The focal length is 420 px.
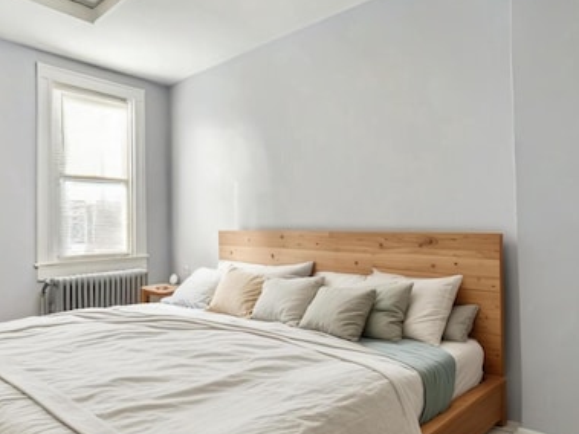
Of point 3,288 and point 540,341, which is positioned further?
point 3,288

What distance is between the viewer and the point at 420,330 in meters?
2.39

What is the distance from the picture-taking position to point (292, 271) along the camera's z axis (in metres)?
3.10

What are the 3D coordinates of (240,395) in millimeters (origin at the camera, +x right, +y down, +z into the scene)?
(-183, 643, 1513)

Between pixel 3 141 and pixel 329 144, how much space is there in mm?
2619

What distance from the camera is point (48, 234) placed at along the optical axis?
11.2ft

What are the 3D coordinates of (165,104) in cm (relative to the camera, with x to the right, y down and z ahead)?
(-137, -123, 448)

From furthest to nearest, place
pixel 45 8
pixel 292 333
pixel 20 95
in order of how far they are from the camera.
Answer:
pixel 20 95 → pixel 45 8 → pixel 292 333

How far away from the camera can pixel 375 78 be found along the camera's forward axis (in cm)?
305

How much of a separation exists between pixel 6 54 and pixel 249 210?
94.9 inches

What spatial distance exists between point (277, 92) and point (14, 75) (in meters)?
2.20

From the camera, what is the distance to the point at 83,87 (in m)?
3.70

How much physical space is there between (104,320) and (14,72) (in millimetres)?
2297

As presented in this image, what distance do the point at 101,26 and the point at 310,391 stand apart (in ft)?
9.77

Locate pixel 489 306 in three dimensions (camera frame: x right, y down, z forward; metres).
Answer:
(1.06, 0.49, 2.52)

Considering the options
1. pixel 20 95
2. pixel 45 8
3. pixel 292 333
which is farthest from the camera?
pixel 20 95

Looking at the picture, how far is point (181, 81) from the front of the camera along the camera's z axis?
14.4 feet

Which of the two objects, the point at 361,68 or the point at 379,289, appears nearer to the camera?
the point at 379,289

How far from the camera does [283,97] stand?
11.6 feet

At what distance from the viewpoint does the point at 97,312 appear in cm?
257

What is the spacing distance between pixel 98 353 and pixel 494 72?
8.51ft

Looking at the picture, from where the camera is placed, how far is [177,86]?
14.5 feet

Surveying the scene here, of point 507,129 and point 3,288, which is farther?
point 3,288
